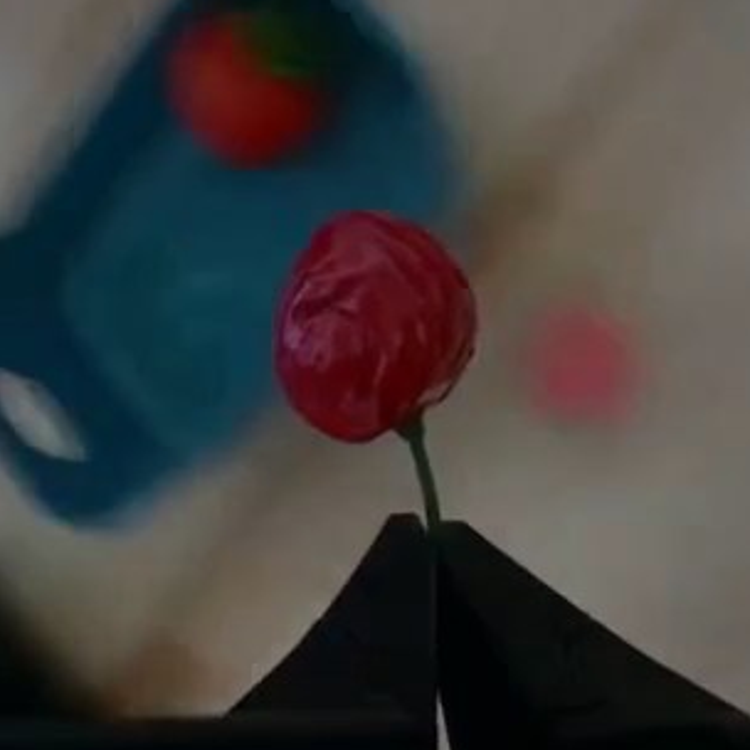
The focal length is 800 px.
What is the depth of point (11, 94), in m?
0.28
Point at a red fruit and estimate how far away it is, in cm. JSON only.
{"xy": [376, 326], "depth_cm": 8.8}
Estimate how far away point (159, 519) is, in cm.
28.3
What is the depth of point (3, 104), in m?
0.28
